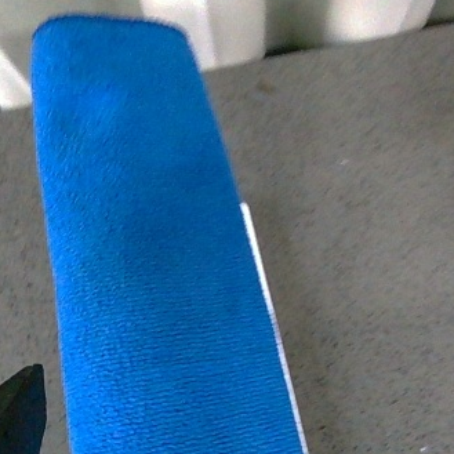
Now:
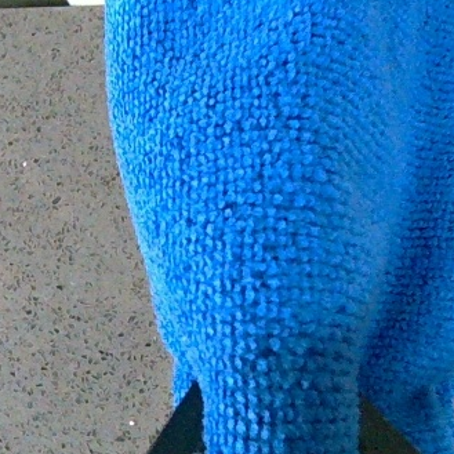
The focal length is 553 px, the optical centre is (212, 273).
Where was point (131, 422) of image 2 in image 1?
hidden
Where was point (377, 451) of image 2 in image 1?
on the gripper
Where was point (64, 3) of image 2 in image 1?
out of view
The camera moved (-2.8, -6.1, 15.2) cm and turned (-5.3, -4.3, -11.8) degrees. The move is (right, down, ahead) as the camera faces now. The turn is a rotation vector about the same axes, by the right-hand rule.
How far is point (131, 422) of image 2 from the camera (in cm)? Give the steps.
Match in image 1: hidden, so can't triangulate
Estimated depth ≈ 24.8 cm
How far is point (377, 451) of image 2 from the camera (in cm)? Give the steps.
Match in image 1: it moves with the camera, so can't triangulate
Estimated depth ≈ 7.3 cm
